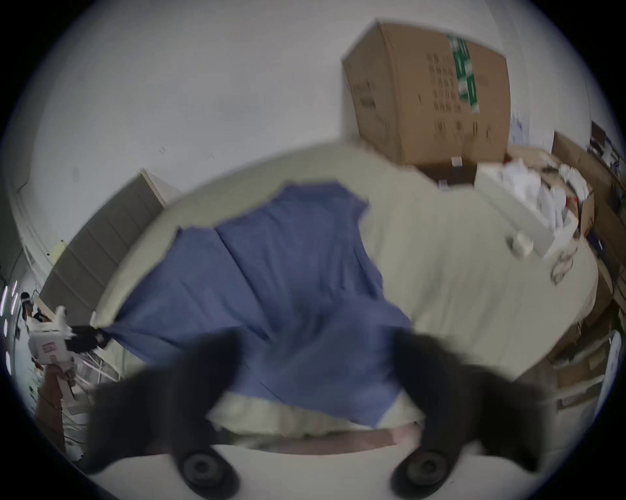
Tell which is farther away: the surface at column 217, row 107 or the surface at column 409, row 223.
surface at column 217, row 107
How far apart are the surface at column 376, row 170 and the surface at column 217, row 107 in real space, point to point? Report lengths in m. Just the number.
0.990
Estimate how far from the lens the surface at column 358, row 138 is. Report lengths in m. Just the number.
0.766
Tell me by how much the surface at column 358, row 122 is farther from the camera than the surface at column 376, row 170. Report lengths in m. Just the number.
0.360
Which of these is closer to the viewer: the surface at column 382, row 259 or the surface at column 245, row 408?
surface at column 245, row 408
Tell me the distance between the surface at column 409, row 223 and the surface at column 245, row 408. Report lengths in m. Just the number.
0.390
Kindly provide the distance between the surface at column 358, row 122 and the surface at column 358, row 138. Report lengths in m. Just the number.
0.191
